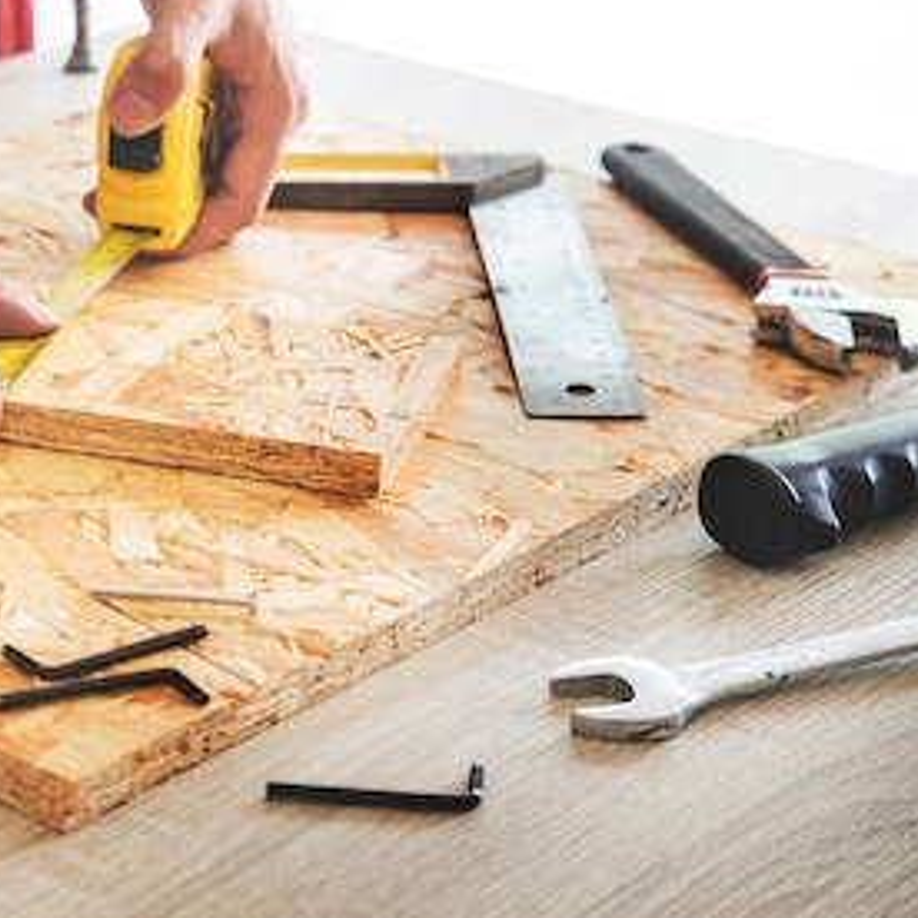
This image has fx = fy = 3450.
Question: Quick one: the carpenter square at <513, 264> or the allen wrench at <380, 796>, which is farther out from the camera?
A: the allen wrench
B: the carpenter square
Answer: B

